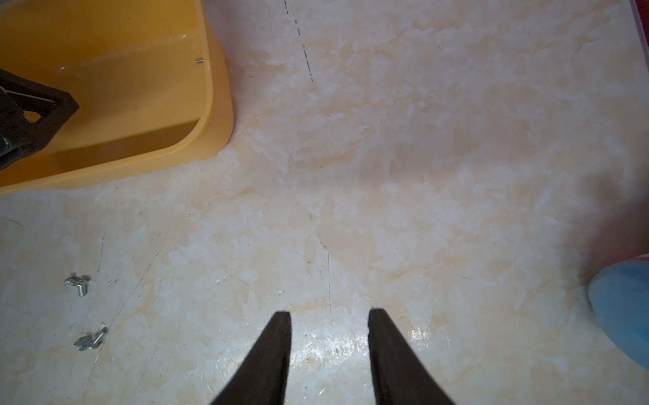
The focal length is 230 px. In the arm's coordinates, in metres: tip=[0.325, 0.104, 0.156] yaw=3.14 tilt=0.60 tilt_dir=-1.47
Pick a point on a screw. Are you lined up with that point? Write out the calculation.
Screw: pixel (73, 280)
Where the gripper would land if lowered vertically: (336, 270)
Offset right in the picture ≈ -0.291 m
Offset up in the picture ≈ -0.013 m
Picture right, in the arm's axes = (cos(yaw), sin(yaw)) = (cos(3.14), sin(3.14)) = (-1.000, 0.002)
Picture up, in the arm's axes = (-sin(yaw), cos(yaw)) = (-0.002, -1.000)
Move = offset right × picture right + offset up × picture up = -0.291 × (-1.000, 0.002) + (-0.013) × (-0.002, -1.000) = (0.291, 0.012) m
New position = tip + move = (0.325, 0.104) + (0.291, 0.012) = (0.616, 0.116) m
Distance to move = √(0.291² + 0.012²) = 0.291 m
Lined up (within 0.02 m)? 0.291 ≥ 0.02, so no
